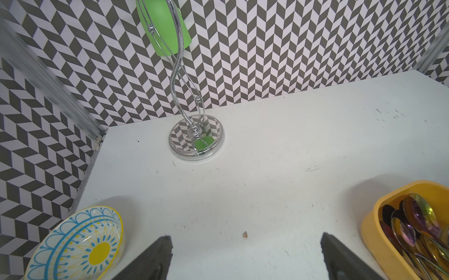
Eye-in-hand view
Question: Left/right offset of the yellow-and-blue patterned bowl at pixel (75, 244) with respect to the end effector, in centimeters?
Answer: left: 28.0 cm

Question: Does the hand have to go higher or lower in its camera image to point at the yellow-and-blue patterned bowl at pixel (75, 244)?
Answer: down

